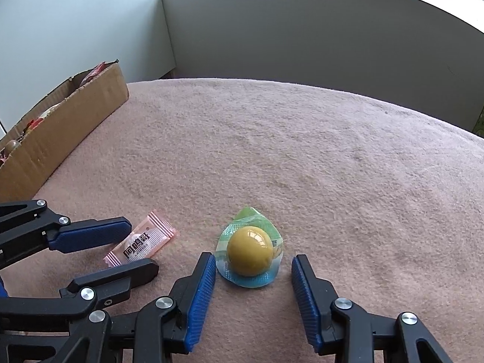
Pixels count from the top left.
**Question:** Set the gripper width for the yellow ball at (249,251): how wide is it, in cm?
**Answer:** approximately 2.4 cm

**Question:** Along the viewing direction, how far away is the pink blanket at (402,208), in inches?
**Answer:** approximately 5.5 in

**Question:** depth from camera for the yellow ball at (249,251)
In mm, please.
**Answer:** approximately 112 mm

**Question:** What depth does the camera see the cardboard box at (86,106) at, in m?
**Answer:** approximately 0.210 m

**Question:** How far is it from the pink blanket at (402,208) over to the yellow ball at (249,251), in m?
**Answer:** approximately 0.115 m

